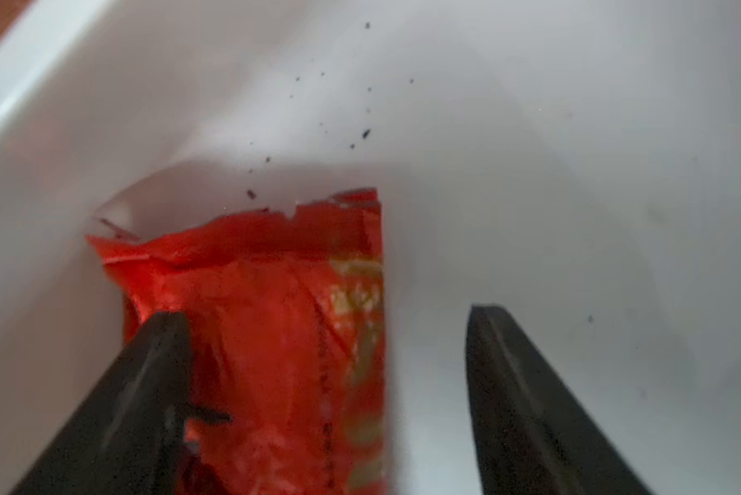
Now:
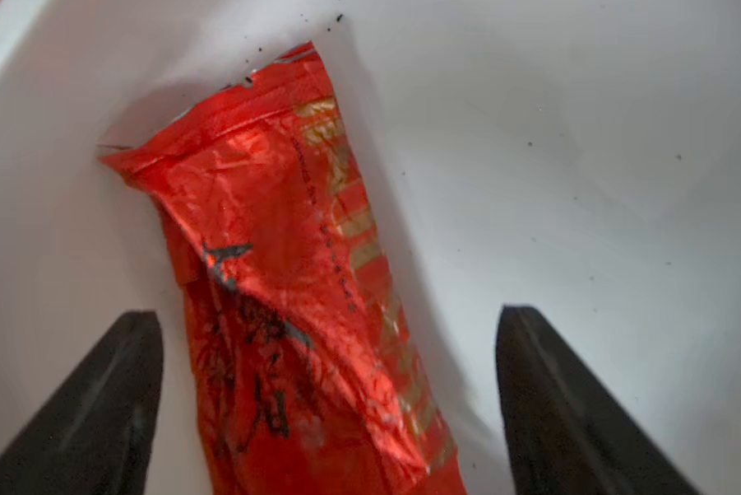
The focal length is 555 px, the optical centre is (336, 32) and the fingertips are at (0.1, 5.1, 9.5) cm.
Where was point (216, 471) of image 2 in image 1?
out of view
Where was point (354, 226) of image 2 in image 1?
[365, 433]
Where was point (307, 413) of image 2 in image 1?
out of view
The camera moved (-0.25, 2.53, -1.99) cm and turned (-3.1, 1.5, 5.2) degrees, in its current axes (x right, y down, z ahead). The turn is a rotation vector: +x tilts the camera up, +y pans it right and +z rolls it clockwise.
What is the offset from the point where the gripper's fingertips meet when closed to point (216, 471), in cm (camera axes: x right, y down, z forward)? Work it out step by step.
In image 1: out of view, so can't triangulate
Estimated depth ≈ 12.0 cm
Right of the camera ≈ -2.6 cm
Down from the camera ≈ 8.9 cm
From the fingertips = (right, down, depth) − fingertips = (-2.6, 8.9, 12.0) − (0.1, 5.1, 9.5) = (-2.7, 3.8, 2.5) cm
If I closed now, would that point be between the fingertips? no
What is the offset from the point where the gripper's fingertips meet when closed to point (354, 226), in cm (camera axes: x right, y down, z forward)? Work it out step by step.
In image 1: (365, 433)
Lens distortion: small
With the camera's turn undone = (365, 433) rotated by (3.1, -1.5, -5.2) degrees = (383, 385)
Disparity in y = 385 − 226 = 159 px
Pixels from centre = 385 − 32 = 353 px
Depth = (focal length × move down − pixels from centre × move ahead) / disparity = (555 × 2.53 − 353 × (-1.99)) / 159 = (1404.15 − (-702.47)) / 159 = 2106.62 / 159 = 13.2 cm
Right of the camera ≈ 0.4 cm
Down from the camera ≈ 4.3 cm
From the fingertips = (right, down, depth) − fingertips = (0.4, 4.3, 13.2) − (0.1, 5.1, 9.5) = (0.3, -0.8, 3.7) cm
If I closed now, would that point be between the fingertips? no
